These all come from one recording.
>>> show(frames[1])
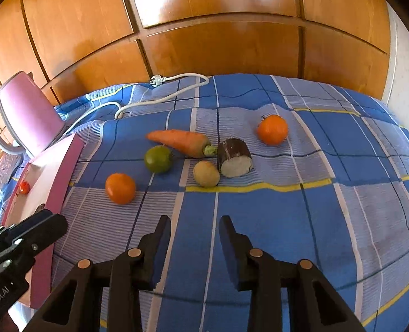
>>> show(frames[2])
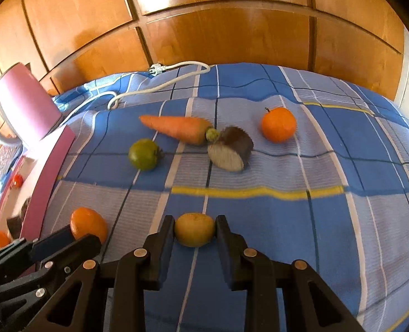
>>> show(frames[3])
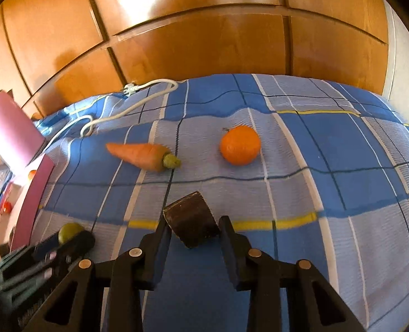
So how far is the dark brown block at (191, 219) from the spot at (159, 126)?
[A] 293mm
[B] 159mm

B

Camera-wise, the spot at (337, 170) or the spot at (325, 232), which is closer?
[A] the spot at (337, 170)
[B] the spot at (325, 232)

B

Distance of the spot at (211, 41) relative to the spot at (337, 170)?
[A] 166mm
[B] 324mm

B

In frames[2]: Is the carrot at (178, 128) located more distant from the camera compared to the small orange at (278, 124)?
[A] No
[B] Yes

B

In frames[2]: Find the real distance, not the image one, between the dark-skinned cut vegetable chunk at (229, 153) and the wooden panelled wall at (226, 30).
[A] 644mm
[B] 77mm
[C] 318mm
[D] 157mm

C

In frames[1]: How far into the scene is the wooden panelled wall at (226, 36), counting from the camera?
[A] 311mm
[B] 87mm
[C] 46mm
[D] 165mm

A

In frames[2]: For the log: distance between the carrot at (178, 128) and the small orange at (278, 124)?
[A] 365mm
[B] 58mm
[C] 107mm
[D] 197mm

C

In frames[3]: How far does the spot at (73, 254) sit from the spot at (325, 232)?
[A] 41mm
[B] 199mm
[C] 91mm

B

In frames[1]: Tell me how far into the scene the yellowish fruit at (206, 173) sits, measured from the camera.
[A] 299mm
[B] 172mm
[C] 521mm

B

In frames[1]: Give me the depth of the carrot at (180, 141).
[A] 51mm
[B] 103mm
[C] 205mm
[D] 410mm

C

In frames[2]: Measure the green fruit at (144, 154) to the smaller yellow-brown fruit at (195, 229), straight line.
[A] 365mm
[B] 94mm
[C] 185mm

B

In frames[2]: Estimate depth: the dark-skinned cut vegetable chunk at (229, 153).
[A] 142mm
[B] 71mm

A

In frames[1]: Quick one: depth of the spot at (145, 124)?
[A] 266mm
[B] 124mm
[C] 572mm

A

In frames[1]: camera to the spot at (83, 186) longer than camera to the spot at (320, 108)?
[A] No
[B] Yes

A

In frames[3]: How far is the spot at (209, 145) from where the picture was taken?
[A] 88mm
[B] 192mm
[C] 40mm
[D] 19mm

B

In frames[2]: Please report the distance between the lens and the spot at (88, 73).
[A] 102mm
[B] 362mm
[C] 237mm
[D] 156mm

B

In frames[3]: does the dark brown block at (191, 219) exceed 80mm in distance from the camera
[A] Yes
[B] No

A

